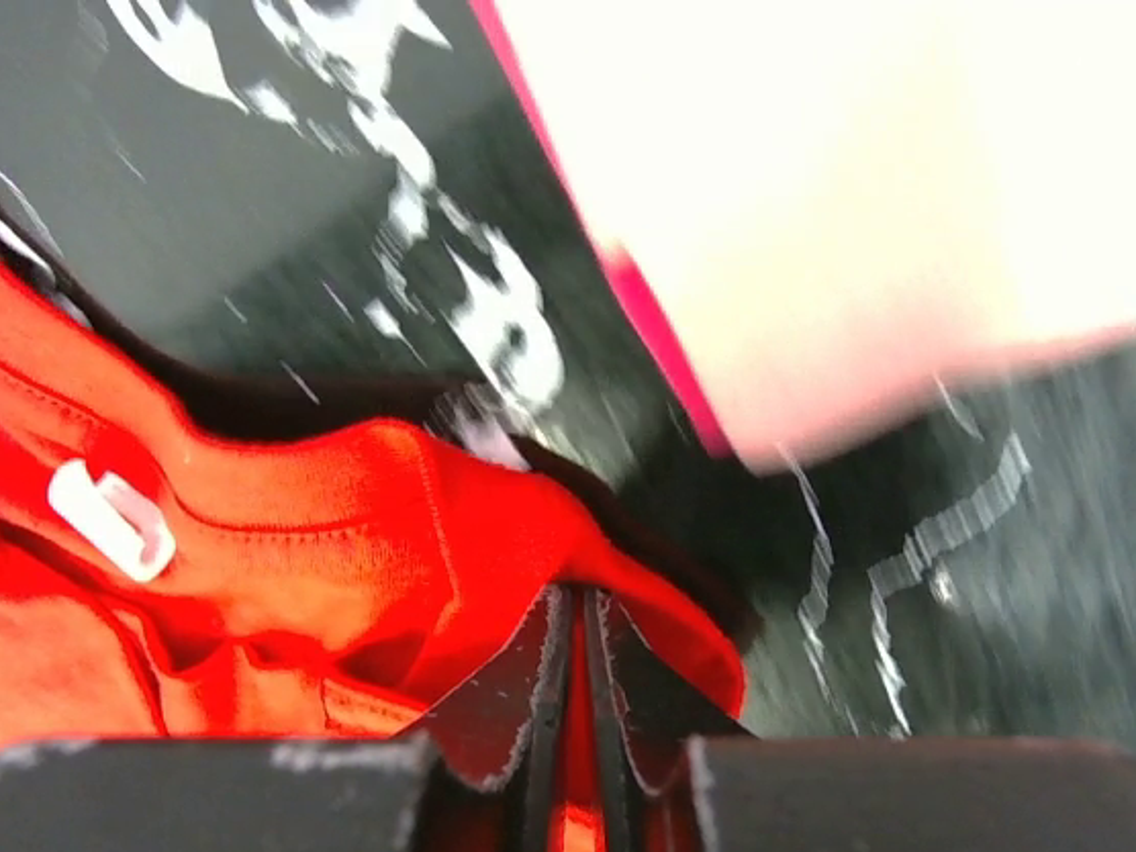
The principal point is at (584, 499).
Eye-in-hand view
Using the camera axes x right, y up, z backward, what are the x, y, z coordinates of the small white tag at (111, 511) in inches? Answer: -3.6, -0.1, -6.0
